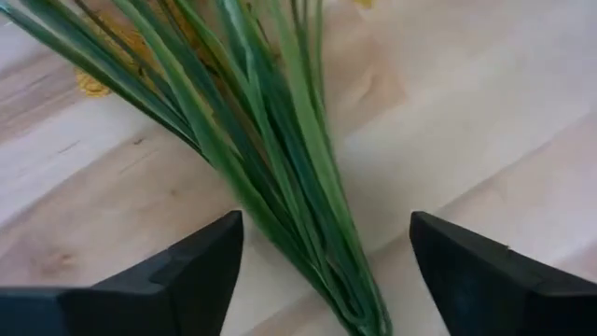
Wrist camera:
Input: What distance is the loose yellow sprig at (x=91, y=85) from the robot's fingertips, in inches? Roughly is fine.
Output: roughly 4 in
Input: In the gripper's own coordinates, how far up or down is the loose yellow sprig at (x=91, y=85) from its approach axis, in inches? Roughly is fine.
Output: up by 2 in
